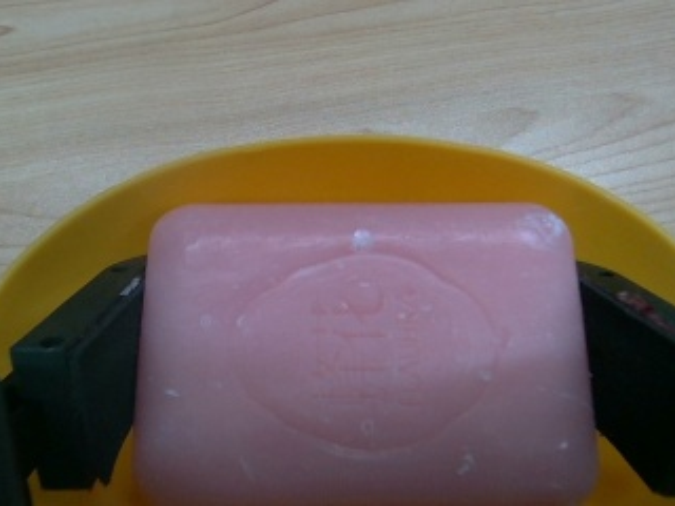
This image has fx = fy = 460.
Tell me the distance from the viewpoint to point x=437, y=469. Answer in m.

0.069 m

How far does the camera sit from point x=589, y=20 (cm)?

16.7 cm

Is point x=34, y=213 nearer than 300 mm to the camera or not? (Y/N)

Y

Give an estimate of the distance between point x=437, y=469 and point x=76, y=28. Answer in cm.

17.1 cm

